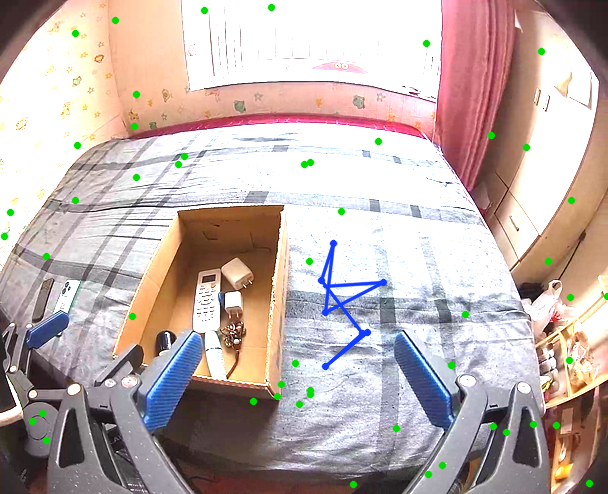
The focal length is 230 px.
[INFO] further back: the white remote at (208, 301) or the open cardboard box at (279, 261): the white remote
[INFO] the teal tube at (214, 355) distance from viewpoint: 31 cm
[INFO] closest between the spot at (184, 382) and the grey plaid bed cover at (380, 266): the spot at (184, 382)
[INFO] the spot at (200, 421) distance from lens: 26 cm
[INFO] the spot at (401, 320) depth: 37 cm
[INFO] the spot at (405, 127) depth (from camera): 108 cm
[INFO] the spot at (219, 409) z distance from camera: 28 cm
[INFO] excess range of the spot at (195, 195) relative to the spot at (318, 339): 26 cm
